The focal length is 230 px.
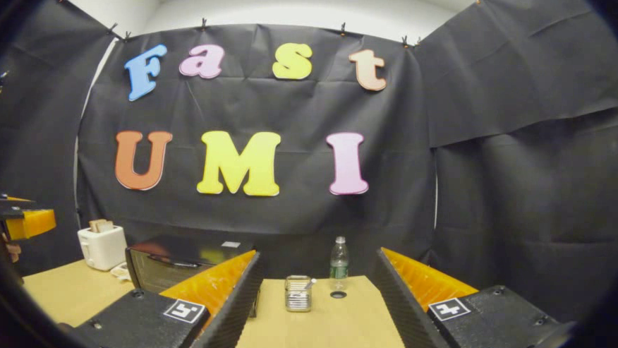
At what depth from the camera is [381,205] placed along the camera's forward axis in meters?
0.954

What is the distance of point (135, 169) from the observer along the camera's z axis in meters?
0.803

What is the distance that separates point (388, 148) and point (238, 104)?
0.729 metres

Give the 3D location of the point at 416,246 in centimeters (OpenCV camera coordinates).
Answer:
(49.4, 38.3, 91.6)

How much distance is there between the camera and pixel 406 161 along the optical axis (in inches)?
38.63

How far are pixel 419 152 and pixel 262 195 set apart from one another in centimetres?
75.3

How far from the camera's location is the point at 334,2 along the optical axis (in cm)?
111.3

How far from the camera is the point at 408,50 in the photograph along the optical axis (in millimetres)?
1077

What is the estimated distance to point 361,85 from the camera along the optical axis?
1.021 meters

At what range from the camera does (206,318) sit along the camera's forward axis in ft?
0.217

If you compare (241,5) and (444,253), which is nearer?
(444,253)

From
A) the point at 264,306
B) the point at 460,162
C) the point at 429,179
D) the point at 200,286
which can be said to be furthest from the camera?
the point at 429,179

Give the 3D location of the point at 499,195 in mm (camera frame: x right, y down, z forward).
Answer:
(672, 97, 587)

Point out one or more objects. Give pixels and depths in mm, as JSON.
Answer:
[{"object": "oven", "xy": [179, 263], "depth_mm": 461}]

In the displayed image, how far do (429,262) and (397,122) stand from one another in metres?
0.789

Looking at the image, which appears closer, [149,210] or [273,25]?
[149,210]

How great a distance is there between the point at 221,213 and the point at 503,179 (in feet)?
3.618

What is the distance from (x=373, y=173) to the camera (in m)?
0.973
